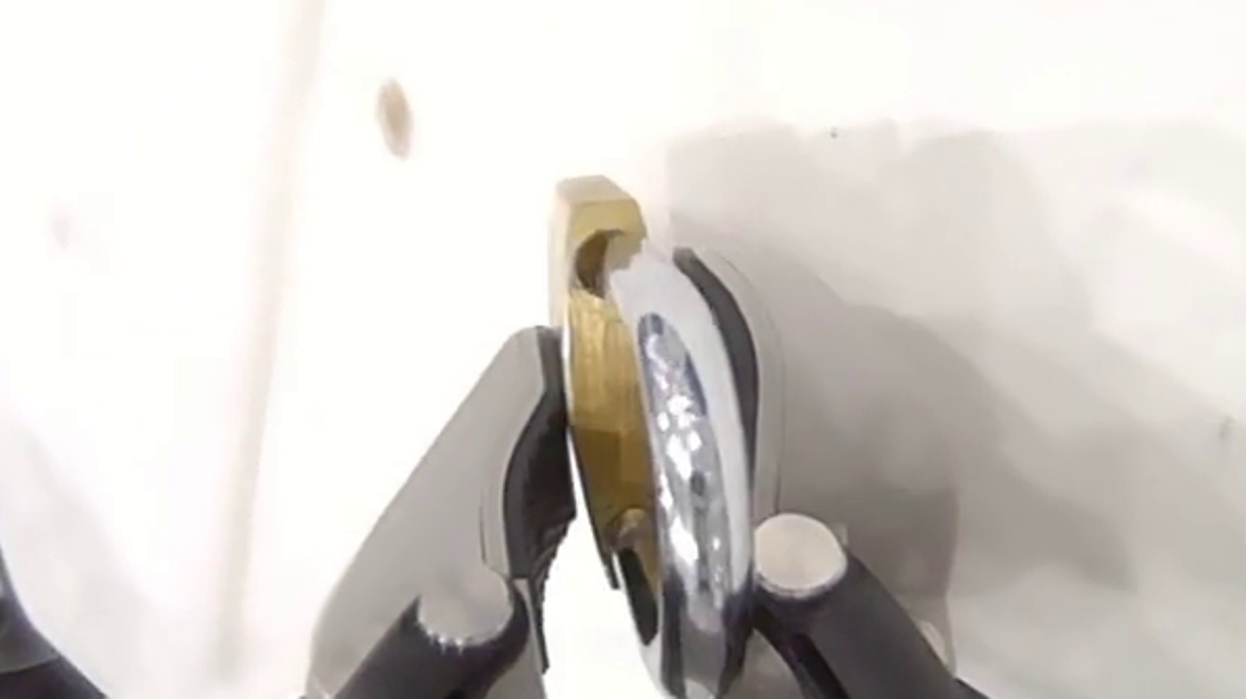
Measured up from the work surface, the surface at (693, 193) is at 0 in.
